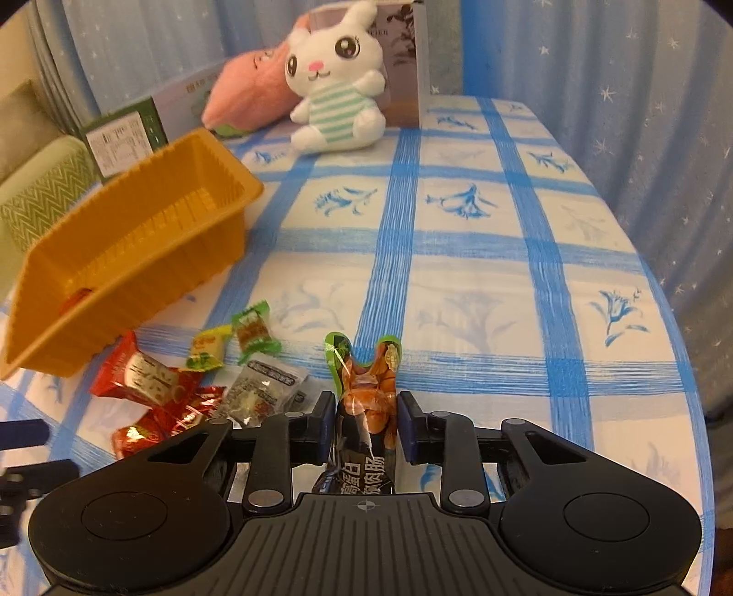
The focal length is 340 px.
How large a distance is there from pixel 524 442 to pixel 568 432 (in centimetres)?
12.1

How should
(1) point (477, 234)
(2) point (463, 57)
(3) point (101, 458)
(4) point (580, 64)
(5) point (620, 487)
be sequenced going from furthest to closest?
(2) point (463, 57)
(4) point (580, 64)
(1) point (477, 234)
(3) point (101, 458)
(5) point (620, 487)

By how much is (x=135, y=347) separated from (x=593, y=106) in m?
0.713

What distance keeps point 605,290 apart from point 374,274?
0.182 meters

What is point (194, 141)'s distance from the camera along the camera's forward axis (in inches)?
12.39

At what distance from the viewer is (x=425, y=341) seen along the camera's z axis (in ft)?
0.693

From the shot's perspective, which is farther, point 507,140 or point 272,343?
point 507,140

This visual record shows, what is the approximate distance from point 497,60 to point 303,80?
15.41 inches

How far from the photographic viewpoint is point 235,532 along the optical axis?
0.158 ft

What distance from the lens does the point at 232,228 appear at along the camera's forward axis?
0.236 m

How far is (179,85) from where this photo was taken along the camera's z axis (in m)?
0.385

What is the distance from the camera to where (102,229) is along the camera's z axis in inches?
11.92

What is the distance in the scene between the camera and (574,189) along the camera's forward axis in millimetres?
296

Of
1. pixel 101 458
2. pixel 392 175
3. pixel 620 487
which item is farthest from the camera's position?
pixel 392 175

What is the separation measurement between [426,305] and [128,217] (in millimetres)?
346

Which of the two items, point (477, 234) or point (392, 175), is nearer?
point (477, 234)

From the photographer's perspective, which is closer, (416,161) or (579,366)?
(579,366)

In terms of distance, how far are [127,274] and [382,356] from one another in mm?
176

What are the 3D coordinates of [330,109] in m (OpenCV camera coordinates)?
(-0.040, -0.229, 0.327)

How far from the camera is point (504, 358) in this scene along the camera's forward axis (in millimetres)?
197

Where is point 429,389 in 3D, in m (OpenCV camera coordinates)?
(0.036, 0.041, 0.192)

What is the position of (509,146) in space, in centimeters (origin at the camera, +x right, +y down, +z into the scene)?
(17.8, -21.2, 36.0)

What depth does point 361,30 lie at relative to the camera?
0.926 feet
